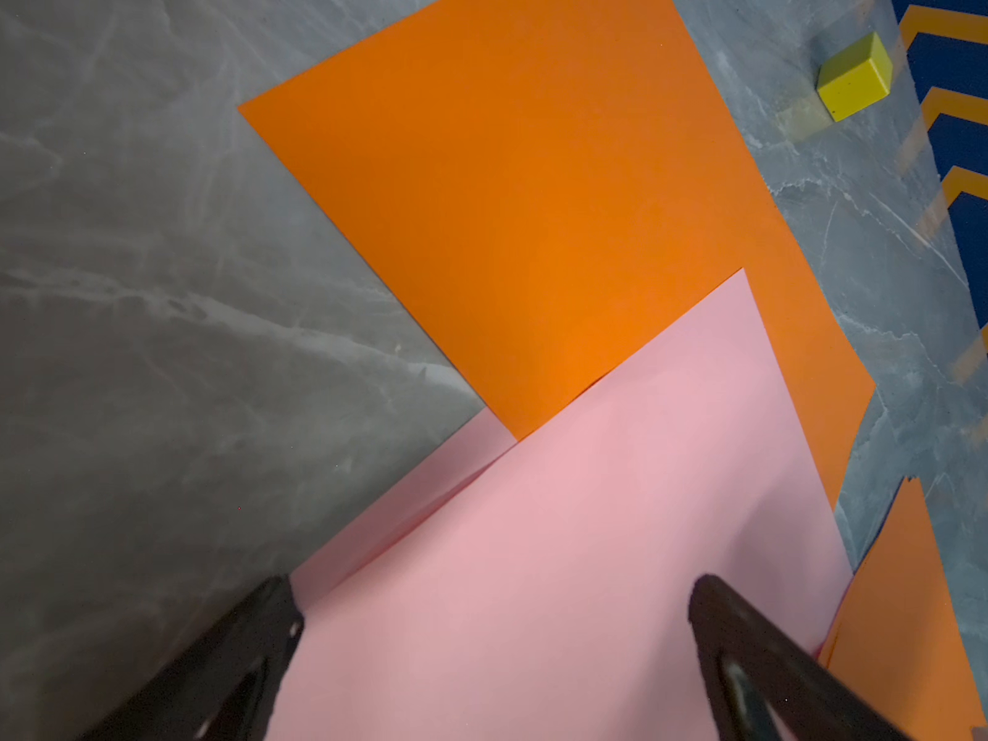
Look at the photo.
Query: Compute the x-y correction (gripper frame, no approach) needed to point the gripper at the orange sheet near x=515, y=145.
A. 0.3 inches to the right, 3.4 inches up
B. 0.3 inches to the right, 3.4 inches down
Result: A
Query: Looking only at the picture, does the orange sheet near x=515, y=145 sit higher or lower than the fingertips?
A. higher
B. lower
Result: A
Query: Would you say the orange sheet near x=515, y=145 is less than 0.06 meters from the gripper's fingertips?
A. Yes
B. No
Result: B
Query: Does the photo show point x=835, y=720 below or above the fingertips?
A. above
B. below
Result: B
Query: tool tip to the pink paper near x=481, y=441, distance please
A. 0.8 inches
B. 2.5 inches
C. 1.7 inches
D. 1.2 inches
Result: C
